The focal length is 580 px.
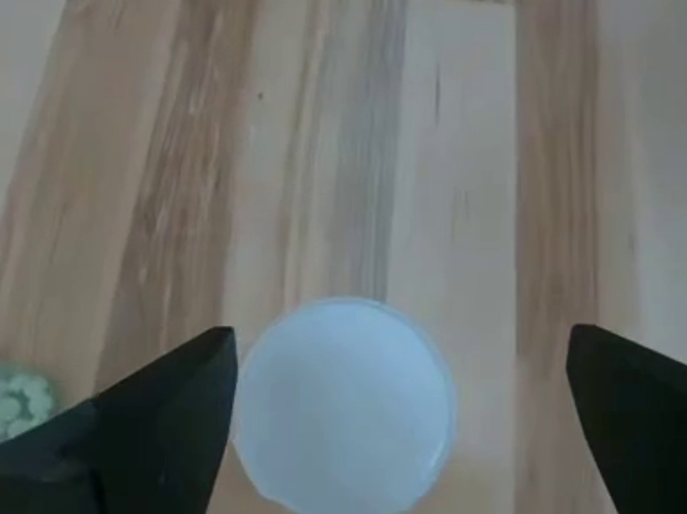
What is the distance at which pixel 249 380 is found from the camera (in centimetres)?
11.4

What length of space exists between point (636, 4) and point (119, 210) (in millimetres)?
221

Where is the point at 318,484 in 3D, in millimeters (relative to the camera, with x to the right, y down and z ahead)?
(-5, 44, 110)

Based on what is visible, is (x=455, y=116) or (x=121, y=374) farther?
(x=455, y=116)

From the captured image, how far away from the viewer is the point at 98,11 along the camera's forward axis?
216 mm

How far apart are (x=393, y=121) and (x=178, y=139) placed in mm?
78

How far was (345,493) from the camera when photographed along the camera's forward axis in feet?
0.359

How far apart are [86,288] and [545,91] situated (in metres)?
0.181

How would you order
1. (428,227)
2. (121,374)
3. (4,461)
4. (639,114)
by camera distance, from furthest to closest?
(639,114) → (428,227) → (121,374) → (4,461)

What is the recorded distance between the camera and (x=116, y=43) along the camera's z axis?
21.2 cm

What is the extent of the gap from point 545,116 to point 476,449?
124mm

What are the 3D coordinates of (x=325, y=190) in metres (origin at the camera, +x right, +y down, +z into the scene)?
(-0.006, -0.023, 0.201)

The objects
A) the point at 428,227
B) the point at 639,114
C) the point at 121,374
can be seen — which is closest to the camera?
the point at 121,374

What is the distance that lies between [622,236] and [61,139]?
0.201m

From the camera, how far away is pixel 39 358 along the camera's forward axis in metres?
0.175

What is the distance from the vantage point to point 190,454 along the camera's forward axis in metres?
0.088

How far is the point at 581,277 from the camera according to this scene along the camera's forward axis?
199 mm

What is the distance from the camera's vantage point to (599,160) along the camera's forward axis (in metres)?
0.213

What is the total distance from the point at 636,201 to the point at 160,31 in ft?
0.616

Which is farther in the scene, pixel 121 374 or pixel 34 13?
pixel 34 13

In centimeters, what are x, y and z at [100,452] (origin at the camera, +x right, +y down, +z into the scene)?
(-2.8, 2.2, 6.5)

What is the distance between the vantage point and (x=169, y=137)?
0.664 feet

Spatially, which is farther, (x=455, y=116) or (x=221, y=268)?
(x=455, y=116)
